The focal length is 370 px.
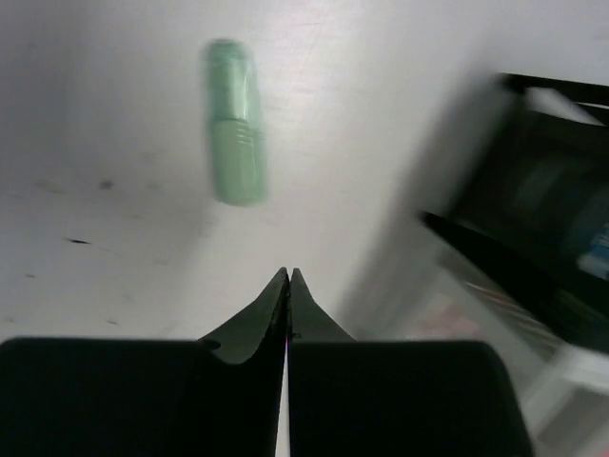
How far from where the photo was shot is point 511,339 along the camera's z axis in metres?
0.195

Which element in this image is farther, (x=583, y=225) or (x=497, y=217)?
(x=497, y=217)

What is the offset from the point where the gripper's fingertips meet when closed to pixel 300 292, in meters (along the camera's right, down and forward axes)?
(0.005, 0.002, -0.033)

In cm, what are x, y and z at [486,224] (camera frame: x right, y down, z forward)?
(11.5, -0.6, 23.4)

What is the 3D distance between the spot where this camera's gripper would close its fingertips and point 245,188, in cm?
8.3

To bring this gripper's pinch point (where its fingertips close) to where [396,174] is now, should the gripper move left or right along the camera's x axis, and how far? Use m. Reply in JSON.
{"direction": "right", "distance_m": 0.064}

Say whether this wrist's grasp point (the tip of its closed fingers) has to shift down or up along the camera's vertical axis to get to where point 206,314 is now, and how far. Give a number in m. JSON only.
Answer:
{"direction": "down", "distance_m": 0.037}

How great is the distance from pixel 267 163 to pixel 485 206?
0.143 metres

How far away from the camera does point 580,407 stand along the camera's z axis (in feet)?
0.735

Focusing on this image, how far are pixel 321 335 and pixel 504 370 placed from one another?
0.052 metres

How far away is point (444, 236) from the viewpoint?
249mm

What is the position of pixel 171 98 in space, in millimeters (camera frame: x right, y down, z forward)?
(-66, -67, 184)

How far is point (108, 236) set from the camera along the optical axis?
8.24 inches

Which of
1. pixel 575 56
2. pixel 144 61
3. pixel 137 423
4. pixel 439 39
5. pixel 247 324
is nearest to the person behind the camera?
pixel 137 423

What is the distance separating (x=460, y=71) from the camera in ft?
0.699

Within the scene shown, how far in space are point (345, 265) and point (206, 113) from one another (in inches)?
5.24

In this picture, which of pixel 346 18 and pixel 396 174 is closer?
pixel 346 18

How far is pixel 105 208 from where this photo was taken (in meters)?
0.202

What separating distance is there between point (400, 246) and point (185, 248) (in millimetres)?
144

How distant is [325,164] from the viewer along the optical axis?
22.0 centimetres

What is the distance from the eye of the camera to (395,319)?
288 mm

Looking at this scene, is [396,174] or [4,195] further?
[396,174]

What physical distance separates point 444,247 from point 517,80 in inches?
4.56

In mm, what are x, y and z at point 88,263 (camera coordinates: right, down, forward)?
(-125, 17, 214)

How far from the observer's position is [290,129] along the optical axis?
20.5cm

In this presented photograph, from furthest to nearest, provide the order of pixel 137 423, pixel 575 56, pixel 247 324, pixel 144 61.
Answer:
1. pixel 575 56
2. pixel 144 61
3. pixel 247 324
4. pixel 137 423

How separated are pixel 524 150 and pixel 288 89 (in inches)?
5.90
